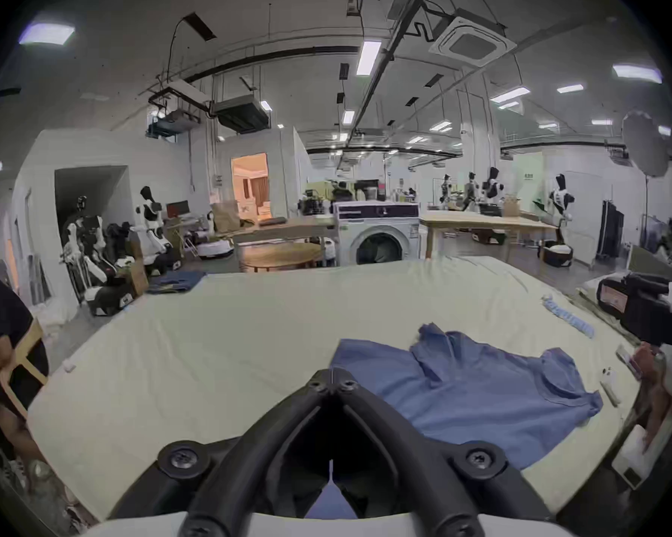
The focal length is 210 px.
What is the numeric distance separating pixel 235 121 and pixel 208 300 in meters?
5.517

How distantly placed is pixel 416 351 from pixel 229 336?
490 mm

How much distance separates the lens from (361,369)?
1.314ft

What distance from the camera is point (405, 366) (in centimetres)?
40.3

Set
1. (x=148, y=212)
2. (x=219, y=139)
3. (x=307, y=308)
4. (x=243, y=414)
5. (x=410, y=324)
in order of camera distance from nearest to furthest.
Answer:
(x=243, y=414) → (x=410, y=324) → (x=307, y=308) → (x=148, y=212) → (x=219, y=139)

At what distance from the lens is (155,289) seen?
781 millimetres

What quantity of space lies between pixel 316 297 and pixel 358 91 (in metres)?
8.797

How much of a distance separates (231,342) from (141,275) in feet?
9.591

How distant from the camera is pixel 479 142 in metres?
4.717

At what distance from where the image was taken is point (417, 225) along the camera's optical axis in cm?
144.3

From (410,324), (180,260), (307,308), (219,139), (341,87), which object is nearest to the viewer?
(410,324)

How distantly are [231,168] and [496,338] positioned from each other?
22.513ft

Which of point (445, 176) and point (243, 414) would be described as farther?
point (445, 176)

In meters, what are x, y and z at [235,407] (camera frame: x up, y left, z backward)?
(-0.261, 0.188, -0.317)

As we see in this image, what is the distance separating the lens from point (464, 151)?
5.293 m

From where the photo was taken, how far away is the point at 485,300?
2.124 feet

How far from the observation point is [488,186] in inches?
132.84

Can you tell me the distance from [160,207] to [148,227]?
0.391 m

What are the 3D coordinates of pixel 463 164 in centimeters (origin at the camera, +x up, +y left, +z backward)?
(328.7, -400.8, -546.2)

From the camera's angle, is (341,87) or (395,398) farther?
(341,87)

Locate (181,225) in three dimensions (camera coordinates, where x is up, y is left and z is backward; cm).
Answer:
(92.3, 317.3, -360.9)

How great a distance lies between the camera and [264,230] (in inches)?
57.50

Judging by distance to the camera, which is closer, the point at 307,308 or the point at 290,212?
the point at 307,308
